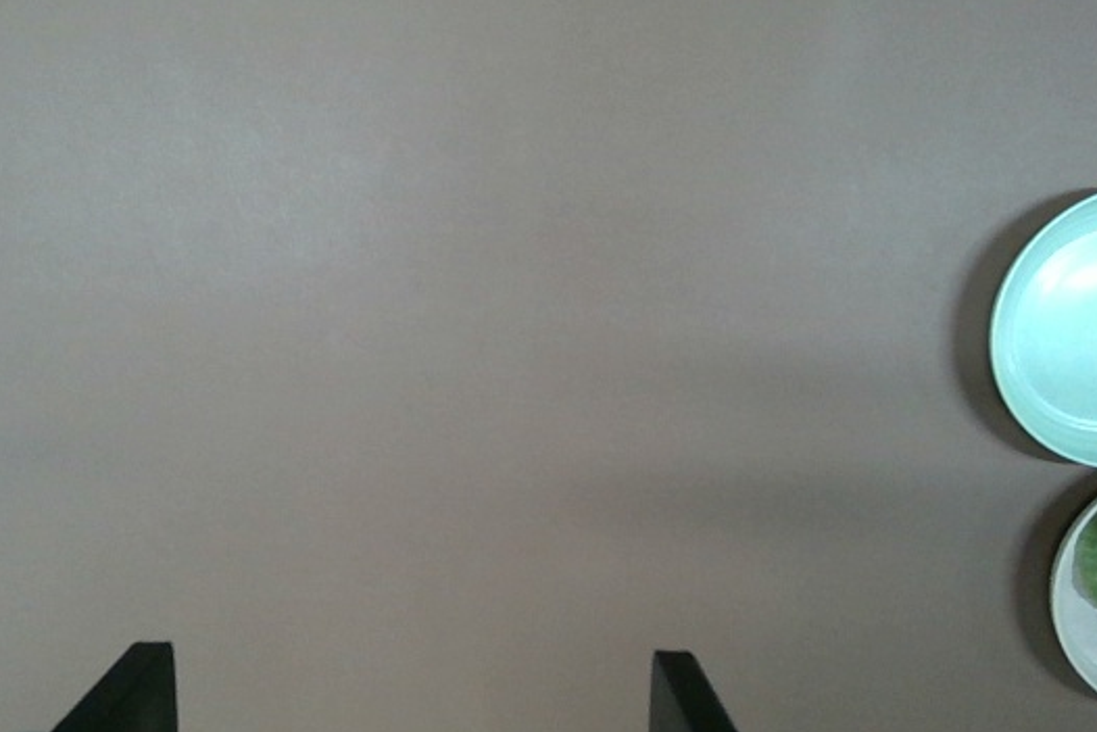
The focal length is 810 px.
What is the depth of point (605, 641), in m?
0.625
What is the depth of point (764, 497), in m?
0.603
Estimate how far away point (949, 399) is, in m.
0.586
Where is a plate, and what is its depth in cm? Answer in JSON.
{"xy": [1058, 313], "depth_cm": 56.6}
